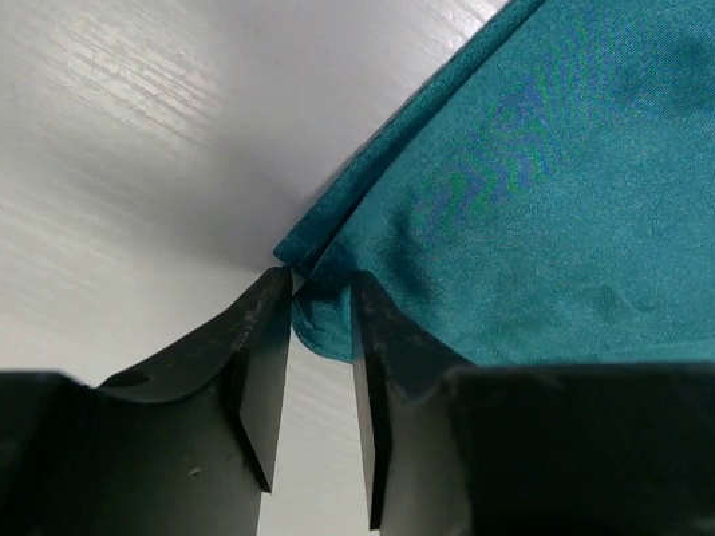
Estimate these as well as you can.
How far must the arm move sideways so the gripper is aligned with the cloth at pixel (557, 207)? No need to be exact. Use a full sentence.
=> The left/right gap between the gripper fingers and the cloth measures 7 cm to the right.
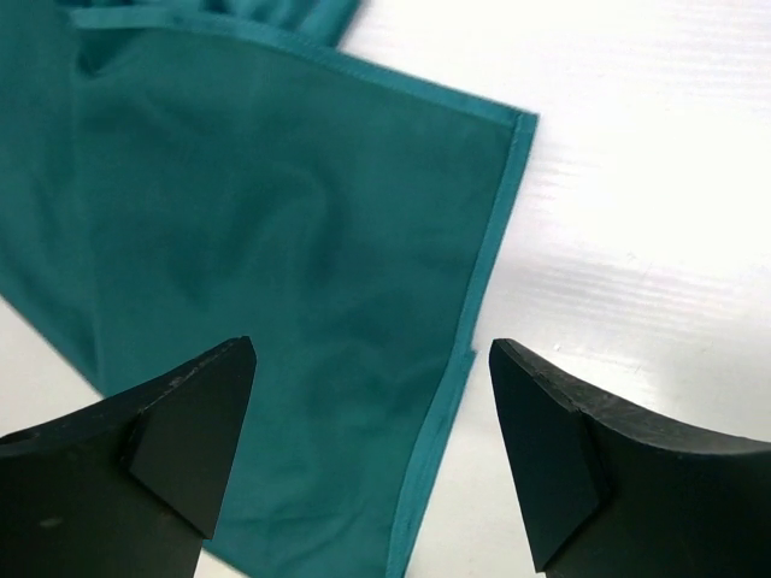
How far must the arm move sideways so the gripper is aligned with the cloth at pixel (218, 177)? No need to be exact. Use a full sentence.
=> The left/right gap between the gripper fingers and the cloth at pixel (218, 177) measures 8 cm to the left.
